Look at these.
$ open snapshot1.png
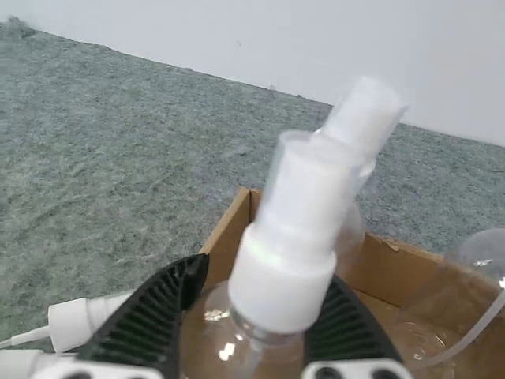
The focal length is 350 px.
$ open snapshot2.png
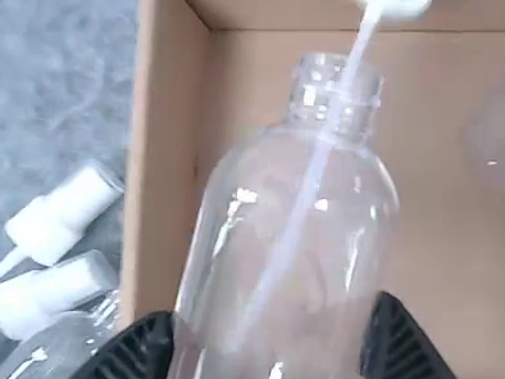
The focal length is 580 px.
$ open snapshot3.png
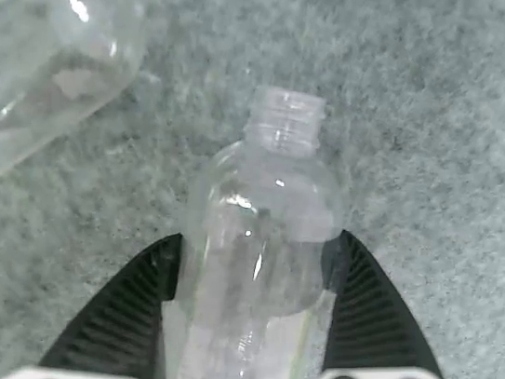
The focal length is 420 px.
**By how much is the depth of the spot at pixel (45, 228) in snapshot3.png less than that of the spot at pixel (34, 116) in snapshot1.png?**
0.296 m

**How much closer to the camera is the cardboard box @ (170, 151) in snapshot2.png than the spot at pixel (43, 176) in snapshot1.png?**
0.139 m

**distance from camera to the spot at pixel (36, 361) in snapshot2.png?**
0.238 m

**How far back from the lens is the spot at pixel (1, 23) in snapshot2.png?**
0.275 m

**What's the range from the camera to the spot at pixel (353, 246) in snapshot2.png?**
0.126 m

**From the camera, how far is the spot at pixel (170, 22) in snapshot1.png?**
0.491 m

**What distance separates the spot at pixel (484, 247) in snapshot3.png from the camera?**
0.161 m

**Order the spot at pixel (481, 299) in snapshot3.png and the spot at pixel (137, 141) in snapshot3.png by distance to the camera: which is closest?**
the spot at pixel (137, 141) in snapshot3.png

